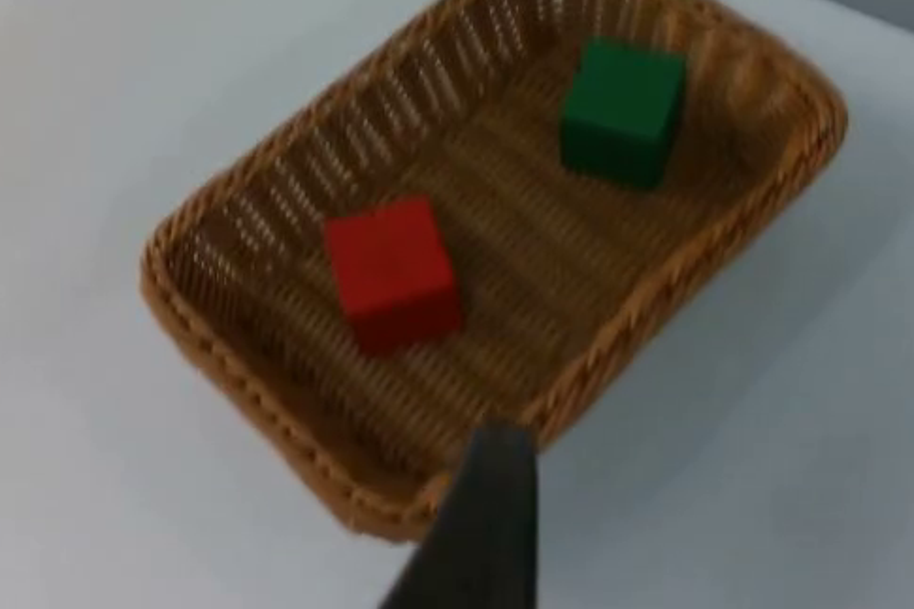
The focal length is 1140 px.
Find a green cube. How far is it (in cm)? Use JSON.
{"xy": [622, 108], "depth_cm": 52.8}
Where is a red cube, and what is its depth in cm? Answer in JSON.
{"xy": [396, 283], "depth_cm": 49.0}
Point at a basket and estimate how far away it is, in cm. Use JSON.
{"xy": [577, 268], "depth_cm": 54.3}
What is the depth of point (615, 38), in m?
0.598
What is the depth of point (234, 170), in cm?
52.5
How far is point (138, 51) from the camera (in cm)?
64.9
